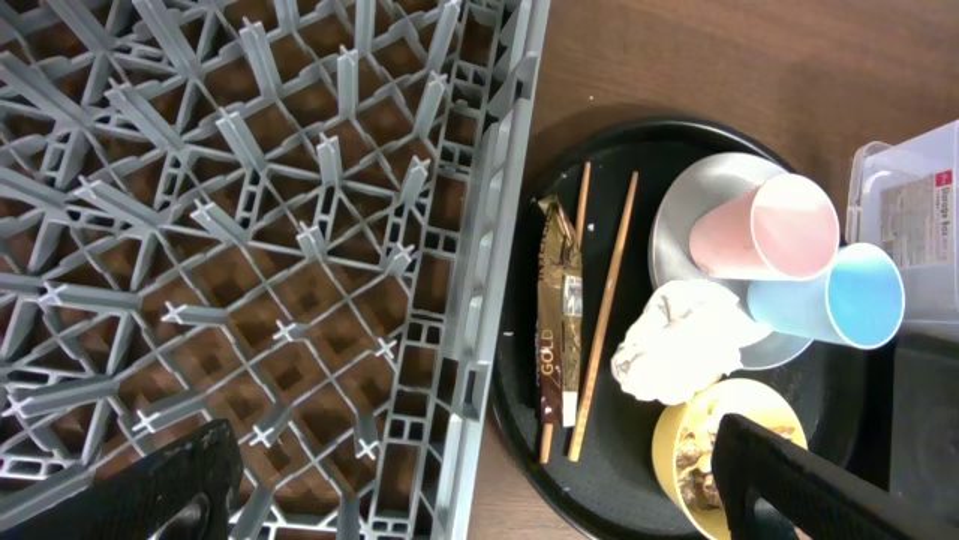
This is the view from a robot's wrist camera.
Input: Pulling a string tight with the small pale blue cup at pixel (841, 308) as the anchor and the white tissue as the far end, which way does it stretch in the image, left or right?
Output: left
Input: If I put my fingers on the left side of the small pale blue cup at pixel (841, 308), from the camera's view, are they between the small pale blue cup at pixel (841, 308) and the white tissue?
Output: yes
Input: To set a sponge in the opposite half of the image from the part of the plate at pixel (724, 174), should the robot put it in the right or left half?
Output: left
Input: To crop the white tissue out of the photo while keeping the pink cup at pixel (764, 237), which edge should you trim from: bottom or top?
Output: bottom
